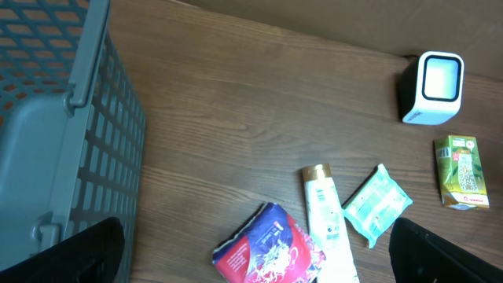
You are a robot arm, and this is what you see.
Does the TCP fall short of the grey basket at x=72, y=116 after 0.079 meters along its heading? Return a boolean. true
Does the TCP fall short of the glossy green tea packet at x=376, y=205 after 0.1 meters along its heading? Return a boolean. true
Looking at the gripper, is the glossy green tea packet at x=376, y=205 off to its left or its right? right
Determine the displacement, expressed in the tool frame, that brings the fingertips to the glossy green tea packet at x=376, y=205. 22 centimeters to the right, then 23 centimeters down, then 28 centimeters forward
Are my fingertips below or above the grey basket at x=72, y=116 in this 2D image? below
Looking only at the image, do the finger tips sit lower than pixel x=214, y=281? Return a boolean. false
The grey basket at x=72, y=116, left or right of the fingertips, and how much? 14 centimeters to the left
